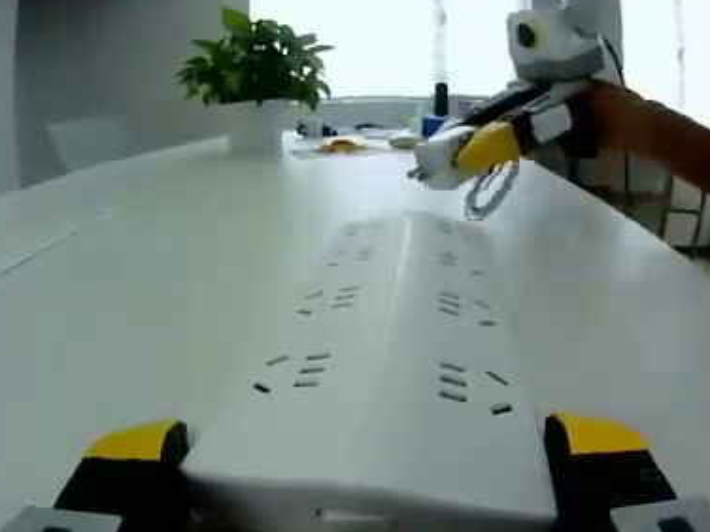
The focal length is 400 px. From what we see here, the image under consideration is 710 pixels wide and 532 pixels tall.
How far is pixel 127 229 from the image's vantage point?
331 millimetres

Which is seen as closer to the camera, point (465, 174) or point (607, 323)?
point (607, 323)

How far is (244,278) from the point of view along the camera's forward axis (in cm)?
23.2

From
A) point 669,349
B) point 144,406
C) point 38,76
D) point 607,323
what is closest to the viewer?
point 144,406

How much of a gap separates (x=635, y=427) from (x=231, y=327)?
0.174 meters

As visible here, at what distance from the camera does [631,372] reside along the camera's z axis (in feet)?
0.443

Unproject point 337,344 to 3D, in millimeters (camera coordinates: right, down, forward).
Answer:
(-6, 25, 125)

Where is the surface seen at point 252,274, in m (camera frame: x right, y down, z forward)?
(-0.062, 0.006, 0.236)

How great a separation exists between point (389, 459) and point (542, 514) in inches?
1.46

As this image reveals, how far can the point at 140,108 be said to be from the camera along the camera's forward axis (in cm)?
233.8

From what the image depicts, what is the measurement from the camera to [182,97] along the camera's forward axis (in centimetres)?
231.3

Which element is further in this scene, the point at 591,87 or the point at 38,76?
the point at 38,76

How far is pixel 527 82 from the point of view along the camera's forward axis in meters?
0.308

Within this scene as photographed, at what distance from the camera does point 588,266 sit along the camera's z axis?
241 mm

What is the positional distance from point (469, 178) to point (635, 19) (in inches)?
113.88

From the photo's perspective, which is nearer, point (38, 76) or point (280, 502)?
point (280, 502)

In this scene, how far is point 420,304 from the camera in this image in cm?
14.7

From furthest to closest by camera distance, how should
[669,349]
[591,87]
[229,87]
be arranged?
1. [229,87]
2. [591,87]
3. [669,349]

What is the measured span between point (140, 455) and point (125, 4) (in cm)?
313.0

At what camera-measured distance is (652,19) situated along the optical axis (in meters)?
1.801

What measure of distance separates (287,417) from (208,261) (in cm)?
18.6

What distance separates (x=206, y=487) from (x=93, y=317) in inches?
5.78

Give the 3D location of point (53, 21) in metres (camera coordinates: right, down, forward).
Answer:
(-2.405, -1.876, 2.029)
